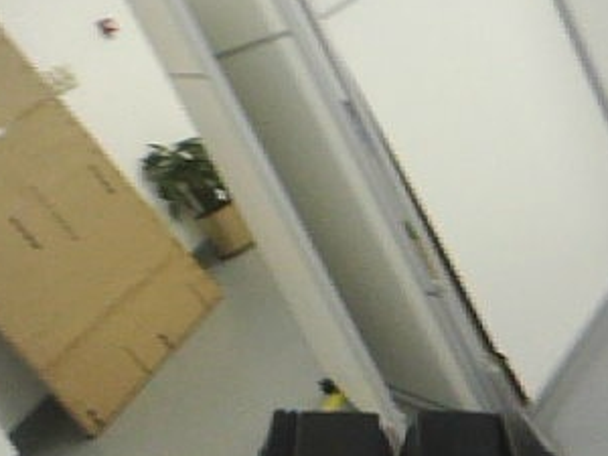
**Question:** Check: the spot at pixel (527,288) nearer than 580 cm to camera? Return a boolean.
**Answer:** True

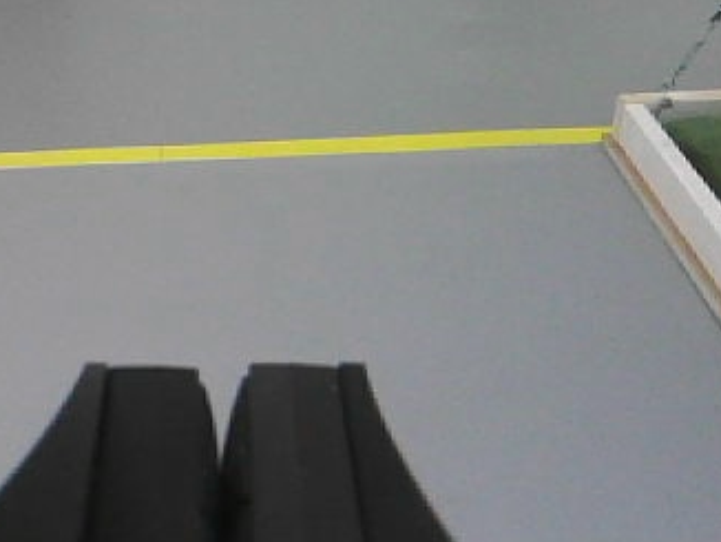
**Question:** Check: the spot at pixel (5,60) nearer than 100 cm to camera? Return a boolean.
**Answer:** False

